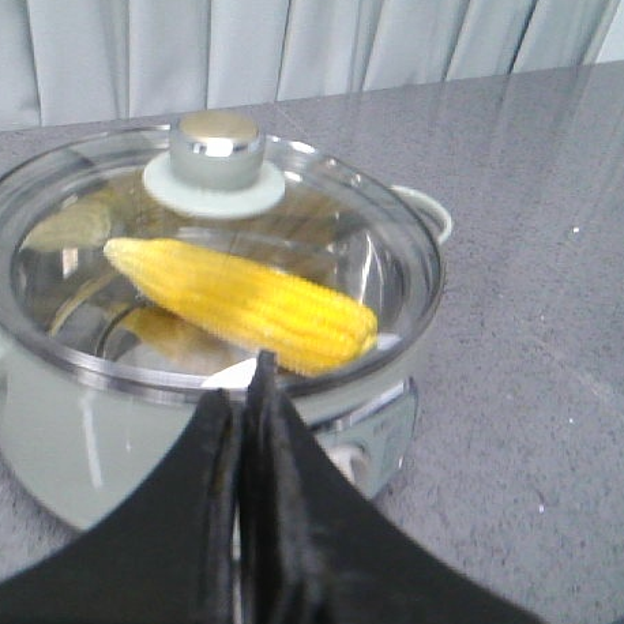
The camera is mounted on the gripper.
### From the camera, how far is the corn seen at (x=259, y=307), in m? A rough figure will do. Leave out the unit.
0.31

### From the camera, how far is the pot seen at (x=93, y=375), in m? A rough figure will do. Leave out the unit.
0.26

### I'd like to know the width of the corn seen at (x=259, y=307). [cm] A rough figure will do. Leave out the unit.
4

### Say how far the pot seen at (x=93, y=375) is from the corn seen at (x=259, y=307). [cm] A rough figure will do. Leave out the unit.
8

